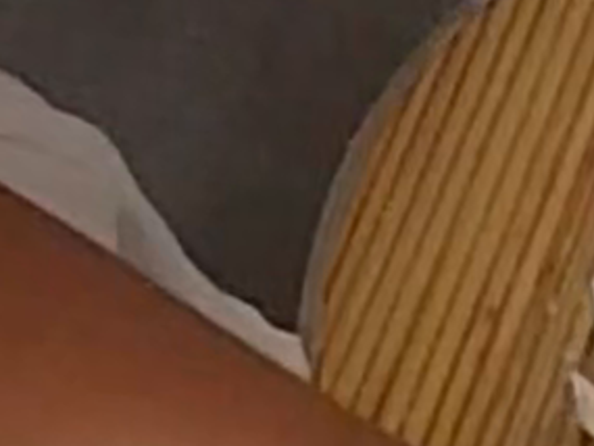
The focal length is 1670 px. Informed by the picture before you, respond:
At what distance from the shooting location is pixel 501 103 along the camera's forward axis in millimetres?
628

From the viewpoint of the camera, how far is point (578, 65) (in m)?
0.628

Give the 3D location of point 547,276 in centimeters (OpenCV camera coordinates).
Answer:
(9.3, 2.0, 61.6)

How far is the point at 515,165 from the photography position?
2.043ft

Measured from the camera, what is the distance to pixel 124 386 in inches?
10.69

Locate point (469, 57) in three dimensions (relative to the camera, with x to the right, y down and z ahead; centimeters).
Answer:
(6.6, -6.3, 63.5)

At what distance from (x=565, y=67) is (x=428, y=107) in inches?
2.13

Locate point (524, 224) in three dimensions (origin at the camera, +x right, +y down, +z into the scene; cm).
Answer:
(8.5, 0.0, 62.0)

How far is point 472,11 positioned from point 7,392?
40.4 cm

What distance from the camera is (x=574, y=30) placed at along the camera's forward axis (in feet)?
2.071

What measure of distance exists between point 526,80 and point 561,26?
0.084 feet

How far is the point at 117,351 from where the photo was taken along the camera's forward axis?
0.273 m

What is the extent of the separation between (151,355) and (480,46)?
0.384 metres

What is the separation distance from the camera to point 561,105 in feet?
2.051

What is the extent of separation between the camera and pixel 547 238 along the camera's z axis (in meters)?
0.617

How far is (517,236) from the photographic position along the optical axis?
61.9cm
